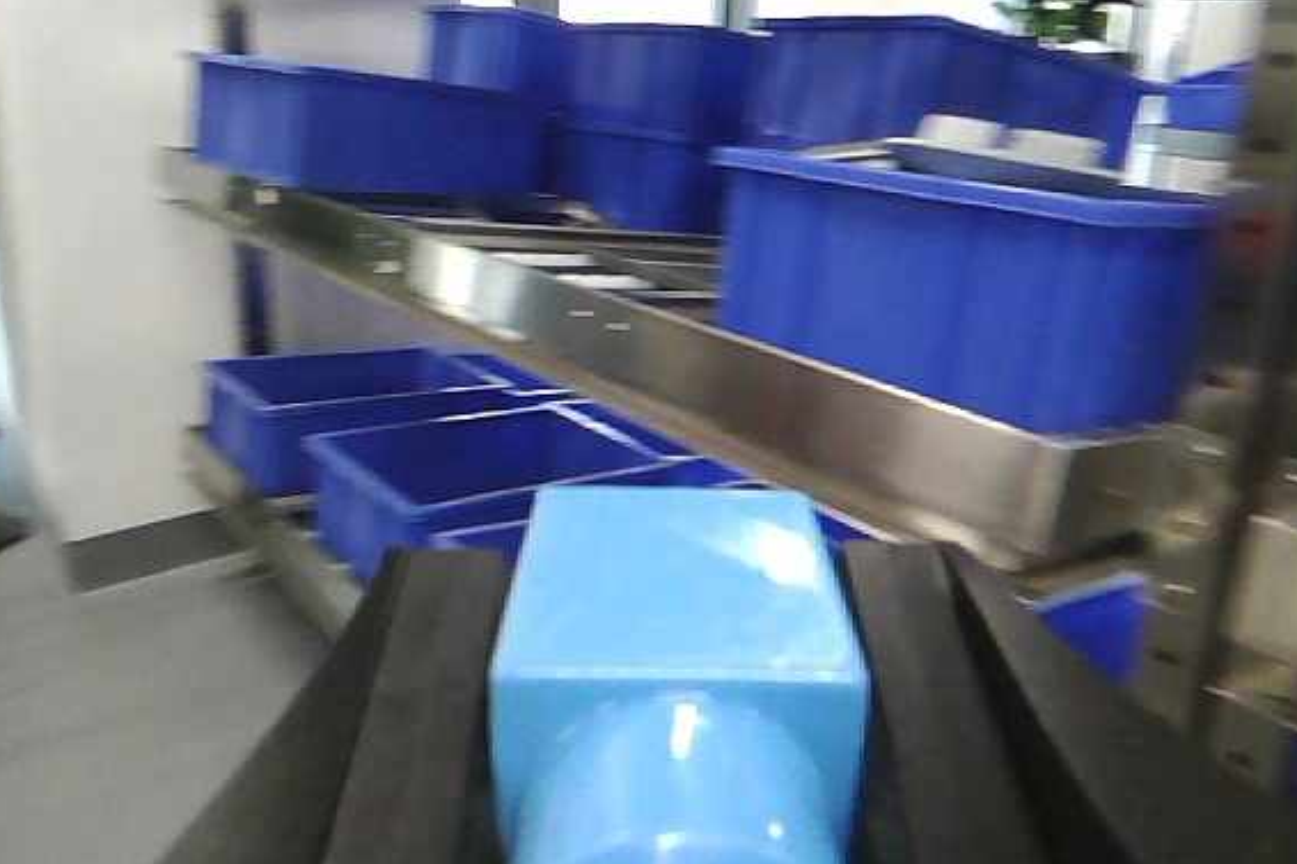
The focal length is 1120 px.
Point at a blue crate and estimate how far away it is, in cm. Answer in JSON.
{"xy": [1036, 310], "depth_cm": 74.3}
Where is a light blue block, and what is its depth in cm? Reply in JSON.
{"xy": [679, 700], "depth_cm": 8.8}
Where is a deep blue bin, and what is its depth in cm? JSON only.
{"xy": [312, 386], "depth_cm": 210.7}
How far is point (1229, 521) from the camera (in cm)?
72.7
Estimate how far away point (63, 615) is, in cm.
204.6
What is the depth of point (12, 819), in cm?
163.8
